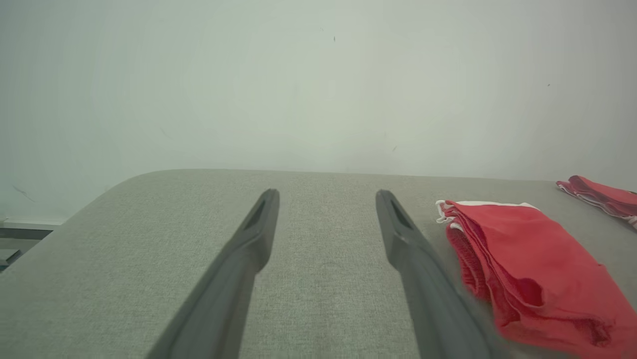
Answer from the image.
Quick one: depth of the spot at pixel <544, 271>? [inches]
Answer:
7.5
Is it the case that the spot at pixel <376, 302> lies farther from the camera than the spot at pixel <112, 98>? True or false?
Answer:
false
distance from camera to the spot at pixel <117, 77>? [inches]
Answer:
20.9
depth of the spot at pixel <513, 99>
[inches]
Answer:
24.0
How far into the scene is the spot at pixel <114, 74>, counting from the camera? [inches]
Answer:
20.8
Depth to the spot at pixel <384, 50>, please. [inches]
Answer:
21.4
